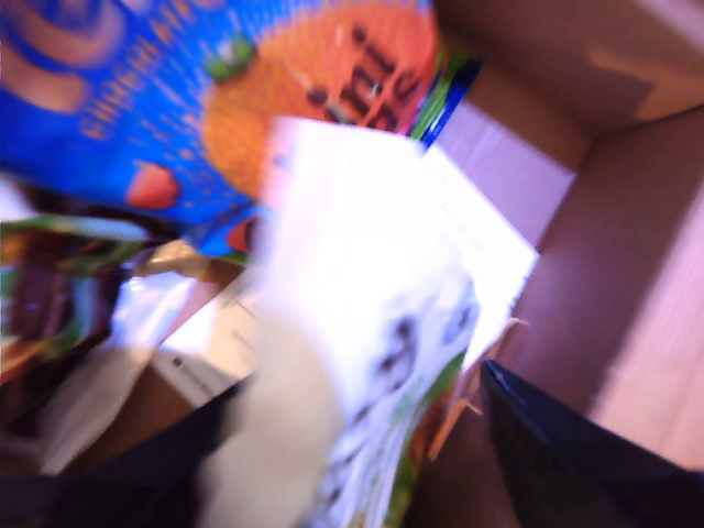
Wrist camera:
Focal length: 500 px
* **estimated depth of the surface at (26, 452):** 15.7 centimetres
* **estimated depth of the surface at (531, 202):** 18.4 centimetres
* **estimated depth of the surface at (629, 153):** 16.6 centimetres
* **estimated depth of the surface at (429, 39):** 11.5 centimetres
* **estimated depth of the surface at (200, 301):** 16.3 centimetres
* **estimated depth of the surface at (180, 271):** 16.1 centimetres
